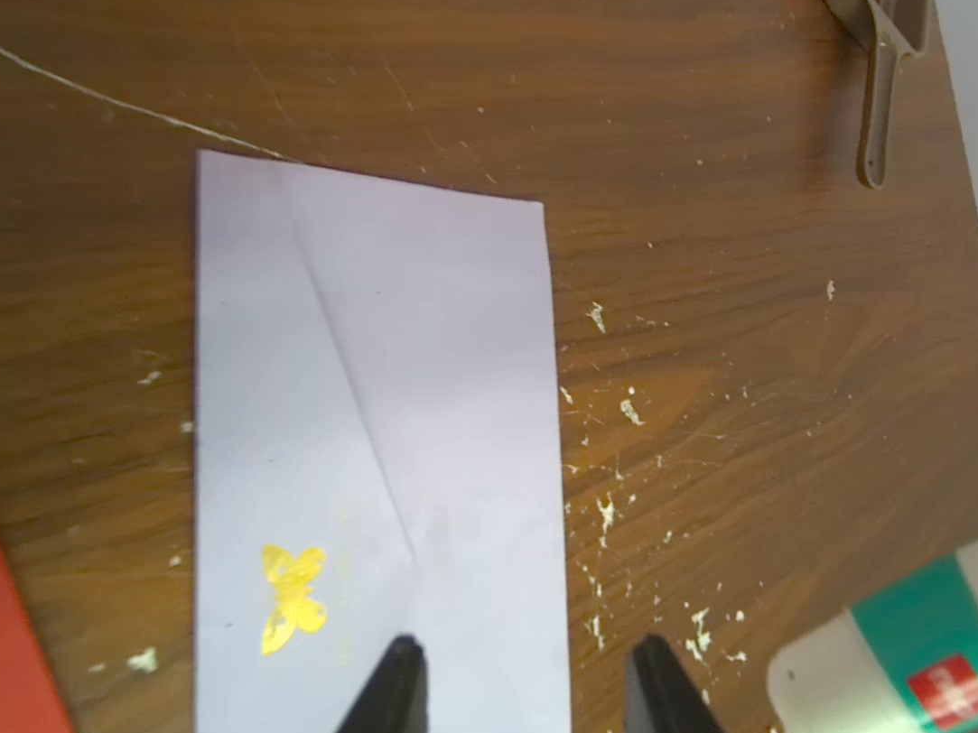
Prompt: Lateral shift needed to align the end effector with the gold butterfly sticker near <292, 598> (cm)?
Response: 6.0 left

Prompt: How far must the jaws travel forward to reach the level of the gold butterfly sticker near <292, 598> (cm)? Digits only.
Response: 4.6

